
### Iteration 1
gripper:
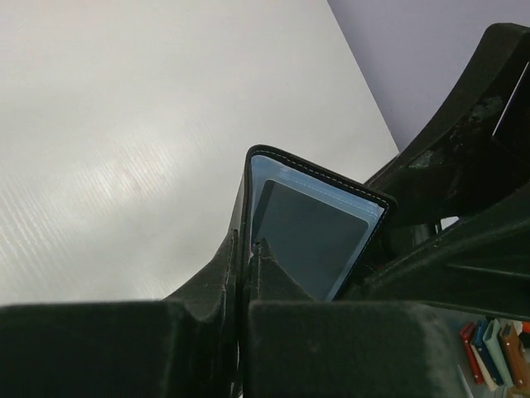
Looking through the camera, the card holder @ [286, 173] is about 15.8 cm away.
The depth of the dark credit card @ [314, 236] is 16.8 cm.
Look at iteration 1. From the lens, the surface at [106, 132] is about 34.2 cm away.
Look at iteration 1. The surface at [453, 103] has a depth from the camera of 15.5 cm.

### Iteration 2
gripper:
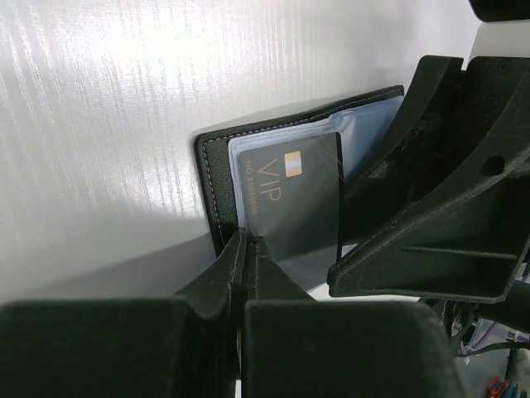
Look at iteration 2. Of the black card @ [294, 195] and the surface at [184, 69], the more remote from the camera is the black card @ [294, 195].

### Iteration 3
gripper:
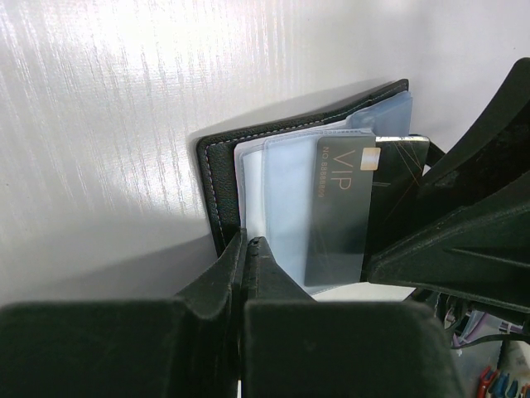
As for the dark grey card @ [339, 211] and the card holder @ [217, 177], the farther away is the dark grey card.
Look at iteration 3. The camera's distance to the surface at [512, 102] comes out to 14.8 cm.
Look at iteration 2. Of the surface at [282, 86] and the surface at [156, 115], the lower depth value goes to the surface at [156, 115].
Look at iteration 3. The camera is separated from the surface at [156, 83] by 11.2 cm.
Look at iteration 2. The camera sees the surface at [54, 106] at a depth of 9.6 cm.
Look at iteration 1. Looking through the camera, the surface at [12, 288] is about 26.8 cm away.
